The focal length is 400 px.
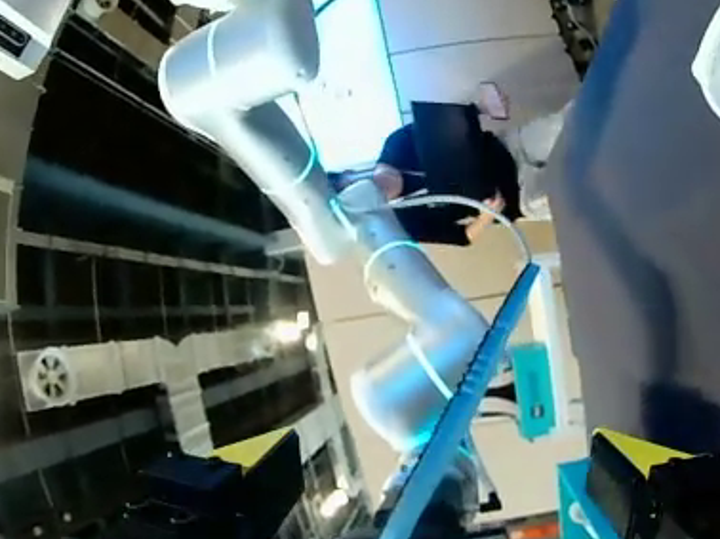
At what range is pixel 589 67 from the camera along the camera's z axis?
1.616 feet

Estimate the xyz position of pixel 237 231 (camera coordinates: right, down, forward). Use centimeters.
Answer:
(-185.0, -56.4, 582.1)

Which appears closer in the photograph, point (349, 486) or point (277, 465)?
point (277, 465)

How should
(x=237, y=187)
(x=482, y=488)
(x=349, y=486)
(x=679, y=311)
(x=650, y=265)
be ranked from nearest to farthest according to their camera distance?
(x=482, y=488) < (x=679, y=311) < (x=650, y=265) < (x=237, y=187) < (x=349, y=486)

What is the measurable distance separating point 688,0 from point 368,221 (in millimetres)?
498

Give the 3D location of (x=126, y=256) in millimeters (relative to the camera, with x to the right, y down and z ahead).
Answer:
(-2729, -172, 4105)

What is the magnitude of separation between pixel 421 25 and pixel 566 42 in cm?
93.0

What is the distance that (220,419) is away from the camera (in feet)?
16.526

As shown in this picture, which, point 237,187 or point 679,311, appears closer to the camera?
point 679,311

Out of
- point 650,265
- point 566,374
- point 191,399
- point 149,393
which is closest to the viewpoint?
point 650,265

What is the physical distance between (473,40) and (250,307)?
5051mm

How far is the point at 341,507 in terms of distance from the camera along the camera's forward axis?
21.387ft

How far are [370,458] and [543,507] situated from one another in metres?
1.247

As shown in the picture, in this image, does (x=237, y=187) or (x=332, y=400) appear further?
(x=332, y=400)

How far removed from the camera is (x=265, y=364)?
6.239 m

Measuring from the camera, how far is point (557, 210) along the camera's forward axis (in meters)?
0.878

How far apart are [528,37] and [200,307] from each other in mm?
4850

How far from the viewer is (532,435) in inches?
59.85

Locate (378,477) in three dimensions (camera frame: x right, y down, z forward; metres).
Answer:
(0.068, 1.351, 2.395)

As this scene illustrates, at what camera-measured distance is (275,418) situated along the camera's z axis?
6208 mm

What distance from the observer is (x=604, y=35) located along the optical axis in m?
0.408

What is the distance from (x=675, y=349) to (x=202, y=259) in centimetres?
559.8

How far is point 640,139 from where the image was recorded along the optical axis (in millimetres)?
390
